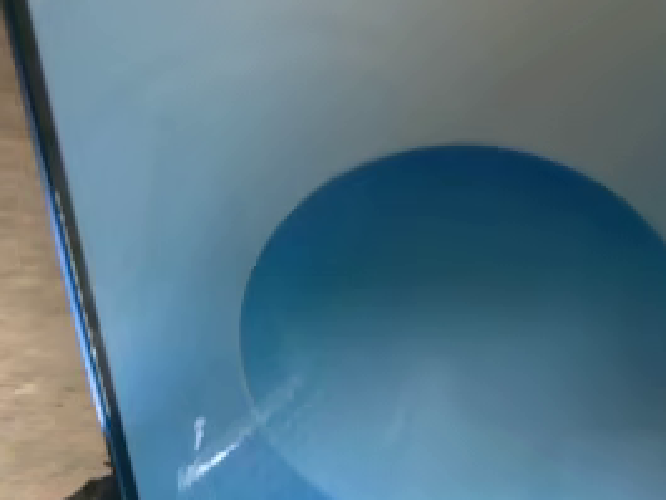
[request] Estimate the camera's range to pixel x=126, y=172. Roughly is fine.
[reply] Approx. 7 cm.
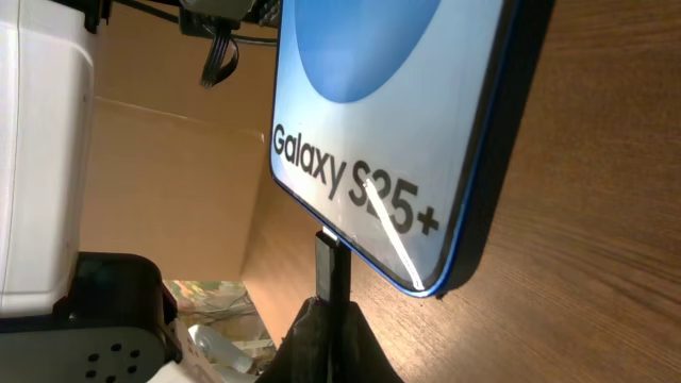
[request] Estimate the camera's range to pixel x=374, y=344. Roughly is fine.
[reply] Approx. 7 cm.
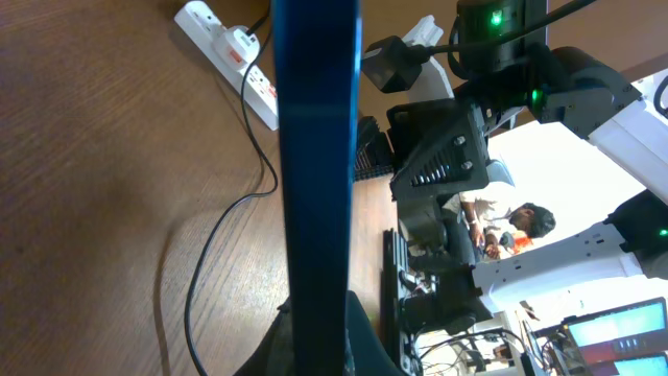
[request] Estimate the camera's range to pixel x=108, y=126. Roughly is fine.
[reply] Approx. 31 cm.
